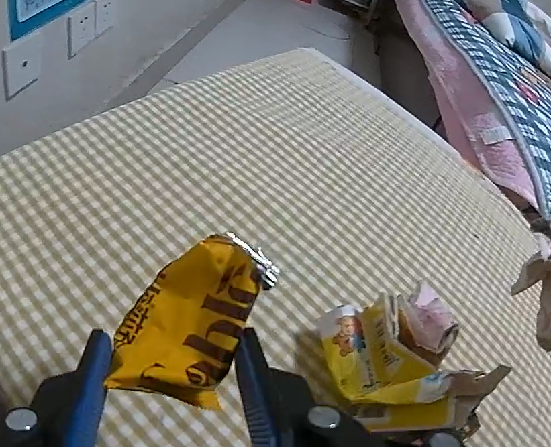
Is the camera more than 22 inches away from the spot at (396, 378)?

no

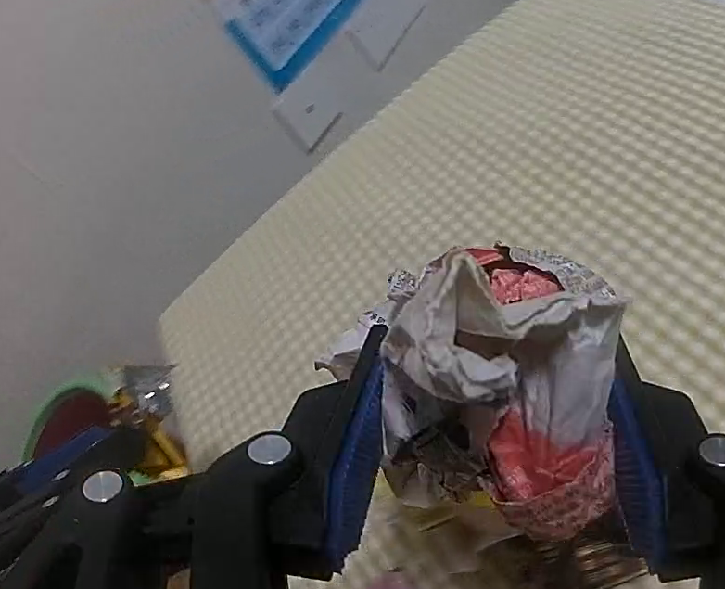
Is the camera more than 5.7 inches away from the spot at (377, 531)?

yes

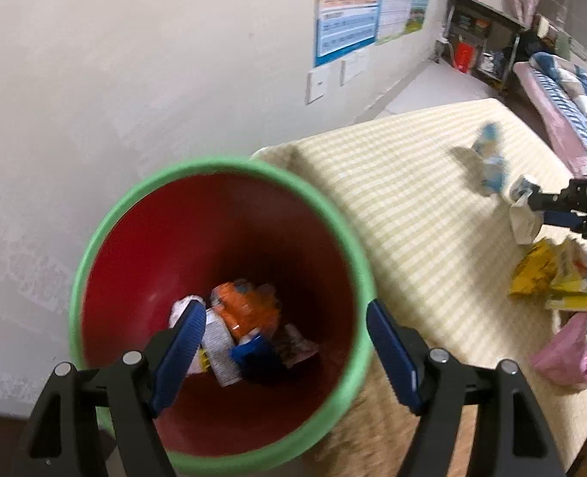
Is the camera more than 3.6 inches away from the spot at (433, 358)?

no

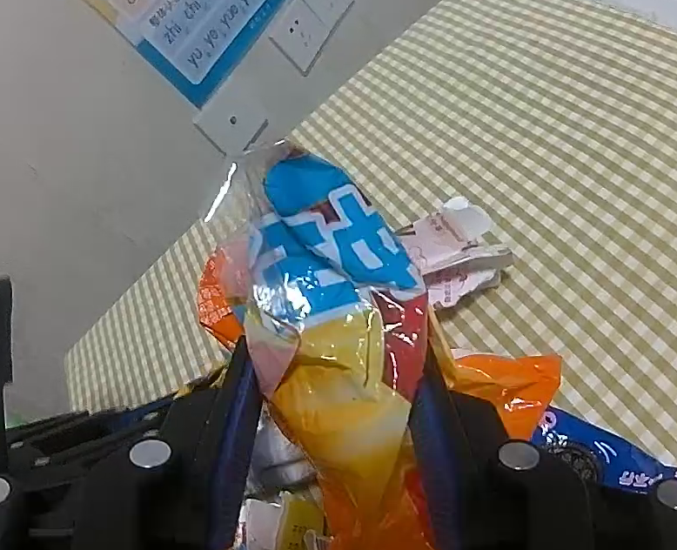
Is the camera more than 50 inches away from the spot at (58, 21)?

no

